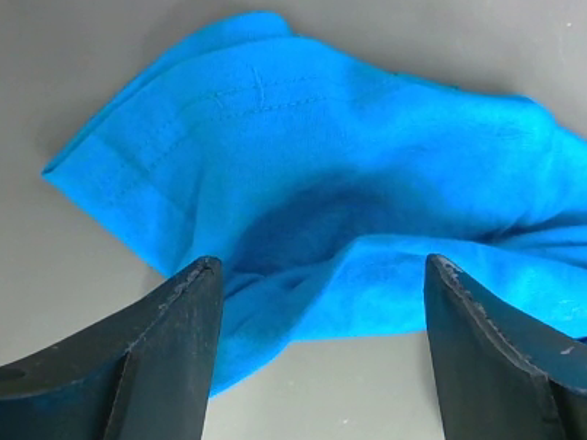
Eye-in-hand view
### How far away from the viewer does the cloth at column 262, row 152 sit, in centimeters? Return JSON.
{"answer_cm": 15.8}

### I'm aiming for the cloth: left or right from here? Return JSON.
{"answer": "left"}

